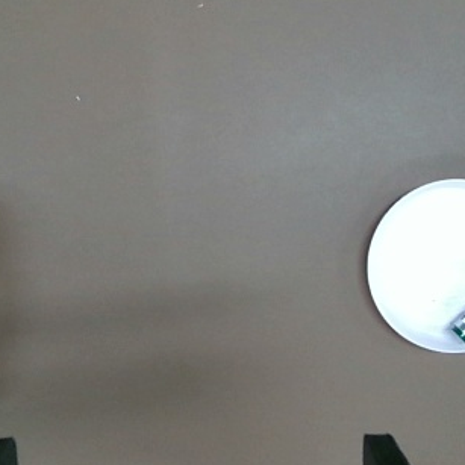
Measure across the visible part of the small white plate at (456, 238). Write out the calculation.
True size: about 18.5 cm
Edge pixels: (455, 179), (455, 352)
Size in the image = 352 - 179 = 173 px
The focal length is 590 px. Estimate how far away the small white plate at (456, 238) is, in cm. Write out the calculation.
Depth = focal length * true size / size in the image = 590 * 18.5 / 173 = 63.1 cm
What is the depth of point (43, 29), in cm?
64.2
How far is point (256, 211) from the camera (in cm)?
64.2
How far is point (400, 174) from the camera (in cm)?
63.1
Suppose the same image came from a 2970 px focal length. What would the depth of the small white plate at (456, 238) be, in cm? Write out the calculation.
Depth = focal length * true size / size in the image = 2970 * 18.5 / 173 = 317.6 cm
